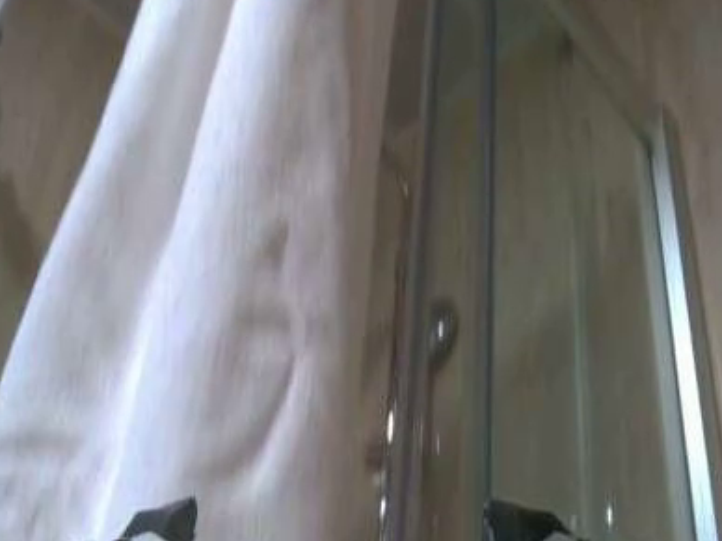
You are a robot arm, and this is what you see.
Question: Guess how far the point at <67, 65> is from the lens.
Answer: That's 50.1 in.

Question: Work out how much farther the point at <667, 54> lies from the camera than the point at <581, 315> does.
Answer: The point at <667, 54> sits 7.8 in further back.

Question: Calculate the distance from the point at <581, 315> to the point at <47, 216>.
Answer: roughly 39.3 in

Question: How far from the point at <51, 162> is the point at <67, 65>?
Answer: I get 6.9 in.

Question: What's the depth of the point at <670, 155> in this frame?
Answer: It's roughly 38.0 in from the lens.

Question: How far is the point at <51, 162> from where the picture was taken?
Answer: Looks like 47.6 in.

